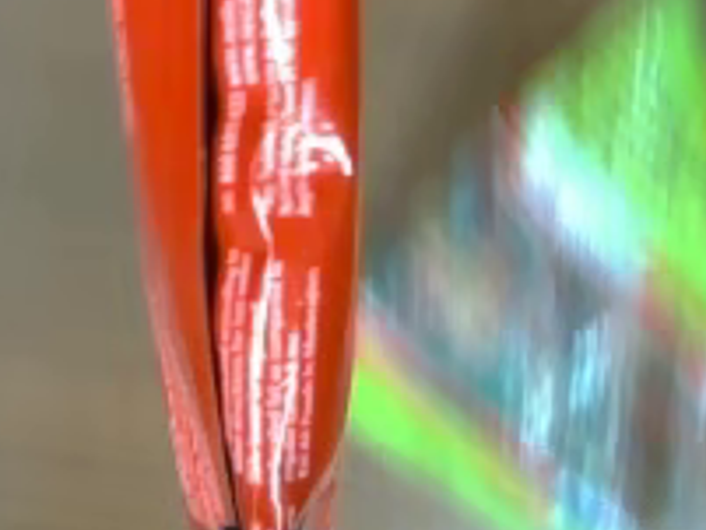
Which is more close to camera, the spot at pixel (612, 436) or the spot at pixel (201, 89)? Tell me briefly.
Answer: Closer: the spot at pixel (201, 89)
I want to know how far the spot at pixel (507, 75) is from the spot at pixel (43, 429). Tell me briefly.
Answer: About 7.3 in apart.
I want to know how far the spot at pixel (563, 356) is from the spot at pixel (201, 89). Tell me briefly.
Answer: About 10.8 in, straight-line.
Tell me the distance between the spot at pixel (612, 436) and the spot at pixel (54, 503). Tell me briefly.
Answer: Just about 7.0 in.
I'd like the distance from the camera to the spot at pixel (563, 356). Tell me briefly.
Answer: Approximately 13.6 in.
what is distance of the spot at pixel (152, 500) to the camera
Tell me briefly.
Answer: Maybe 14.9 in.
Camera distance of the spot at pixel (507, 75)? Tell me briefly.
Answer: Depth: 13.7 in.
